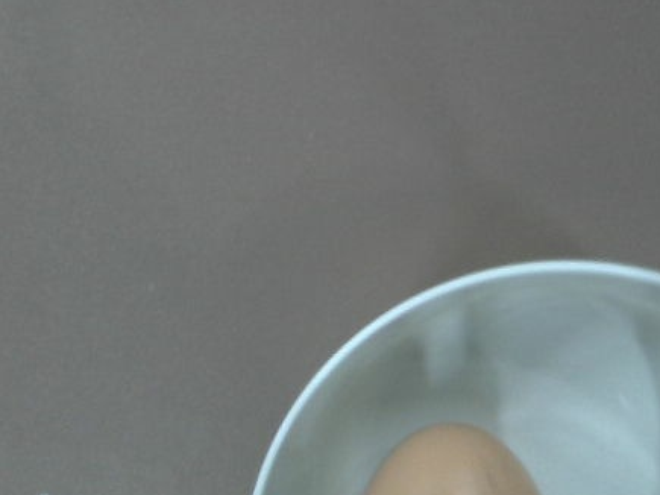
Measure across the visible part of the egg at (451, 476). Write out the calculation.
True span: about 3.3 cm
Endpoints: (374, 476), (528, 476)
Span in pixels = 528 - 374 = 154 px
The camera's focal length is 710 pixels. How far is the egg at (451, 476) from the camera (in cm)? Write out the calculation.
Depth = focal length * true span / span in pixels = 710 * 3.3 / 154 = 15.2 cm
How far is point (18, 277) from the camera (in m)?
0.183
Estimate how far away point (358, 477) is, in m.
0.173
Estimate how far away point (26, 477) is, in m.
0.184
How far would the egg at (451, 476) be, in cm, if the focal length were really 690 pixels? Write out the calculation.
Depth = focal length * true span / span in pixels = 690 * 3.3 / 154 = 14.8 cm
